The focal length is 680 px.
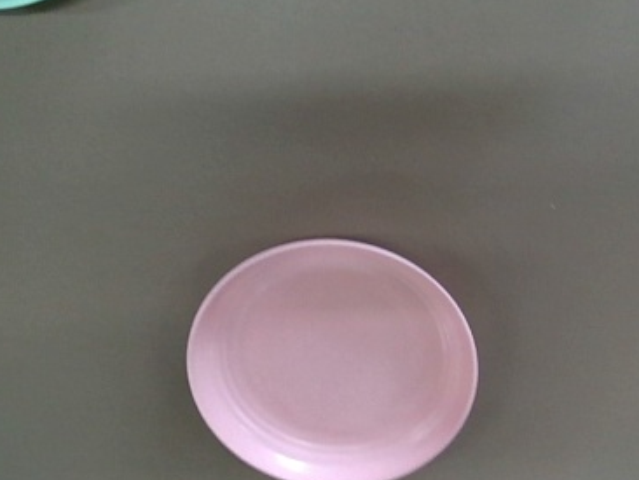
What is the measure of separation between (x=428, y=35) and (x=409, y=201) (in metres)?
0.101

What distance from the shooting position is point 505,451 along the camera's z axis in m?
0.499

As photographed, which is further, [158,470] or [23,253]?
[158,470]

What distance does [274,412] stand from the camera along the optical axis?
501 millimetres

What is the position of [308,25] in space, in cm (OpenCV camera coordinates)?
(-0.5, -12.3, 40.5)

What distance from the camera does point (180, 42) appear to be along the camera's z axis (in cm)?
41.7

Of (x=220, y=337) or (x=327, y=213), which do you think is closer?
(x=327, y=213)

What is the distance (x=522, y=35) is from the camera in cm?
39.4

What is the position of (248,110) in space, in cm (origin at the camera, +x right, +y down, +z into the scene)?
(-4.2, -7.7, 42.7)

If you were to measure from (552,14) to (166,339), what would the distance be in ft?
1.082

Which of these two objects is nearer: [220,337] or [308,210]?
[308,210]

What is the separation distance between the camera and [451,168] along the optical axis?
42.6 centimetres

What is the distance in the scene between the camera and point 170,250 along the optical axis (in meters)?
0.465

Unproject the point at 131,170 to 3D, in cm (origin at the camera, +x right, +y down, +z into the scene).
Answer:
(-11.7, -4.3, 44.7)

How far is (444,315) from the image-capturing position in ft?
1.477

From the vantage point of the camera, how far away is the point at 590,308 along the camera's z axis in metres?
0.450

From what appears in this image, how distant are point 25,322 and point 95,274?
0.066 metres

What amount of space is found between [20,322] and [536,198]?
36.4 centimetres

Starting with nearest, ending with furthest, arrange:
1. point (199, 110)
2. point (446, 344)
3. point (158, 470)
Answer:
point (199, 110), point (446, 344), point (158, 470)

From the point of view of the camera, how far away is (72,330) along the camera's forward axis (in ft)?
1.618

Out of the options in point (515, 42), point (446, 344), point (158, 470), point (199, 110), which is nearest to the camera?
point (515, 42)

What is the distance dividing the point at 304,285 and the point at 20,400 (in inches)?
9.29

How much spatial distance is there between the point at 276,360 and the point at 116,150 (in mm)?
175
